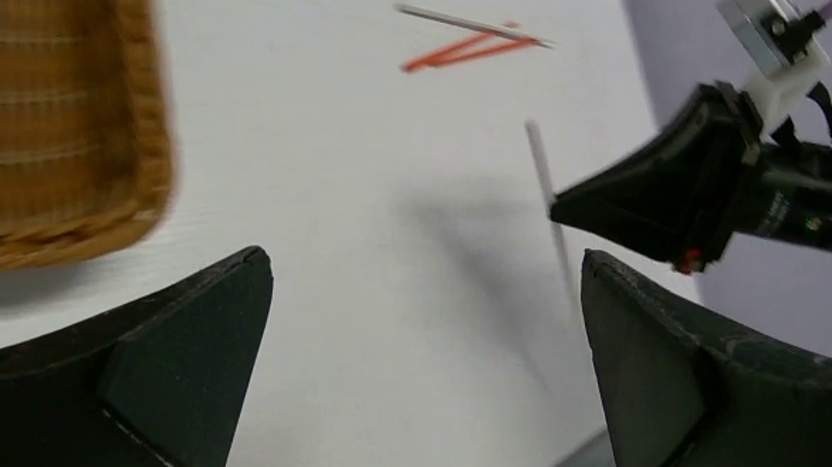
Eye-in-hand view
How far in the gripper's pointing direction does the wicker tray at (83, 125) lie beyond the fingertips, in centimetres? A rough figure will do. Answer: 11 centimetres.
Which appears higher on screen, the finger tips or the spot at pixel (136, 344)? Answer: The finger tips.
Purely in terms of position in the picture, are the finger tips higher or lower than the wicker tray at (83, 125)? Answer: Lower.
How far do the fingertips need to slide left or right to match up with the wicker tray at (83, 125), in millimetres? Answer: Left by 168 millimetres.
